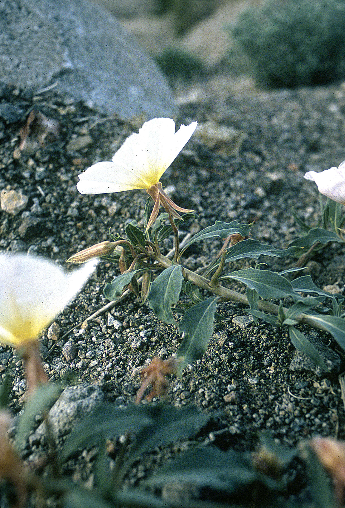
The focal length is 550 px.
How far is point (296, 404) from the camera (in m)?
0.282
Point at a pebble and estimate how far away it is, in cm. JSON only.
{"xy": [71, 409], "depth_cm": 27.0}
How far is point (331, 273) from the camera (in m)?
0.382
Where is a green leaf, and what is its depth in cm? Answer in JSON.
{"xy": [215, 474], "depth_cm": 21.2}
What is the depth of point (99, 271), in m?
0.378
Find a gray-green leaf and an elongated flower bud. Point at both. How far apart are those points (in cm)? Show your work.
Gray-green leaf: at (267, 284), depth ~ 28.8 cm
Elongated flower bud: at (93, 252), depth ~ 28.6 cm
Difference across the image ~ 9.2 cm
Depth difference = 28.8 - 28.6 = 0.2 cm
Distance = sqrt(difference across the image**2 + depth difference**2) = sqrt(9.2**2 + 0.2**2) = 9.2 cm
